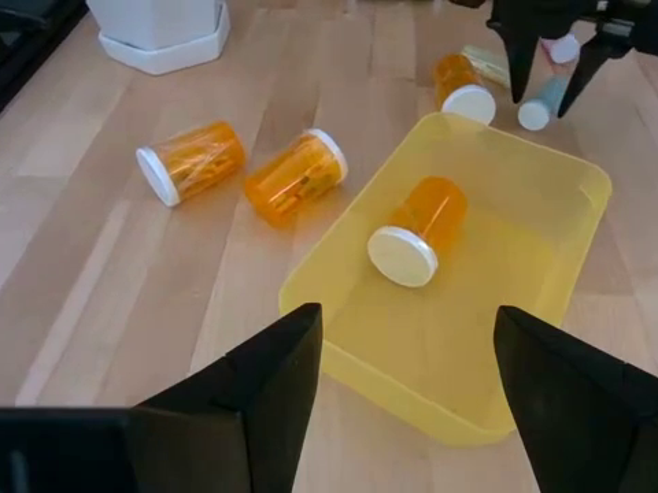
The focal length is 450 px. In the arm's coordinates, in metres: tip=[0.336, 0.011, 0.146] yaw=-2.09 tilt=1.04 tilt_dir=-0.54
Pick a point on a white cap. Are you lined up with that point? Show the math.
White cap: at (400, 252)
Spot straight below the gripper: (384, 479)
Error right in the picture ≈ 0.012 m
Error up in the picture ≈ 0.121 m
Picture right, in the arm's axes = (cos(yaw), sin(yaw)) = (cos(-2.09), sin(-2.09)) = (-0.496, -0.868)
Picture up, in the arm's axes = (-sin(yaw), cos(yaw)) = (0.868, -0.496)
Move = error right · picture right + error up · picture up = 0.012 · (-0.496, -0.868) + 0.121 · (0.868, -0.496) = (0.099, -0.070) m
Target = tip + move = (0.336, 0.011) + (0.099, -0.070) = (0.435, -0.059) m
Length of the move = √(0.099² + (-0.070)²) = 0.121 m
Lined up (within 0.02 m)? 0.121 ≥ 0.02, so no
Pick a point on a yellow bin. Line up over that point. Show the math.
Yellow bin: at (407, 336)
Spot straight below the gripper: (384, 479)
Error right in the picture ≈ 0.016 m
Error up in the picture ≈ 0.081 m
Picture right, in the arm's axes = (cos(yaw), sin(yaw)) = (cos(-2.09), sin(-2.09)) = (-0.496, -0.868)
Picture up, in the arm's axes = (-sin(yaw), cos(yaw)) = (0.868, -0.496)
Move = error right · picture right + error up · picture up = 0.016 · (-0.496, -0.868) + 0.081 · (0.868, -0.496) = (0.062, -0.054) m
Target = tip + move = (0.336, 0.011) + (0.062, -0.054) = (0.398, -0.043) m
Length of the move = √(0.062² + (-0.054)²) = 0.082 m
Lined up to begin with (within 0.02 m)? 0.082 ≥ 0.02, so no
